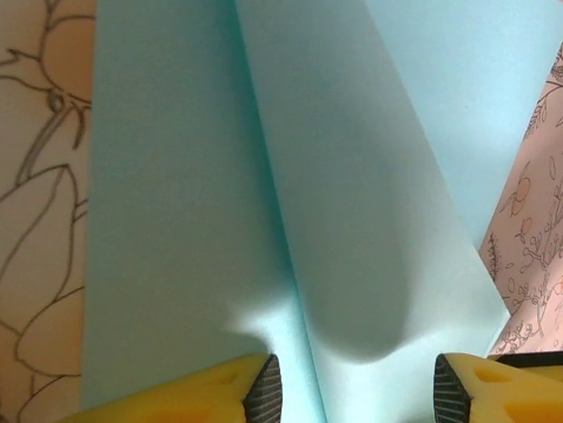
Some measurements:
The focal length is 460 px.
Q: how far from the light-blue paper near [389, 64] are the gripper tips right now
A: Around 6.2 centimeters to the light-blue paper near [389, 64].
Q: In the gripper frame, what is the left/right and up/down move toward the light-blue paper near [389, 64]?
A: The gripper should go 0.6 centimeters right and 5.8 centimeters up.
